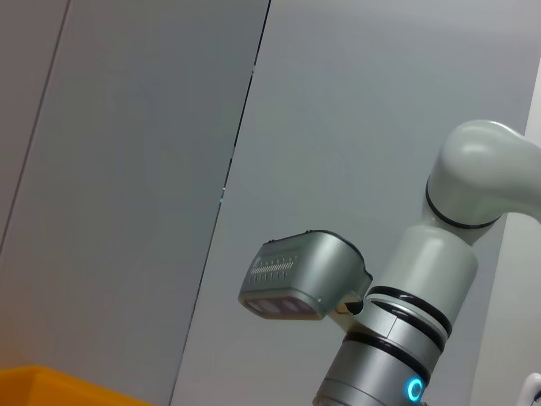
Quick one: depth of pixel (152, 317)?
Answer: 31.5 in
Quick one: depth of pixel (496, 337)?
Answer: 103.3 in
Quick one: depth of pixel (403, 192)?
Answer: 33.6 in
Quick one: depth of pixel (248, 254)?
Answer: 35.4 in
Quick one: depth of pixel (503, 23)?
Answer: 33.5 in
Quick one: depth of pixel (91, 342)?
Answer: 26.8 in
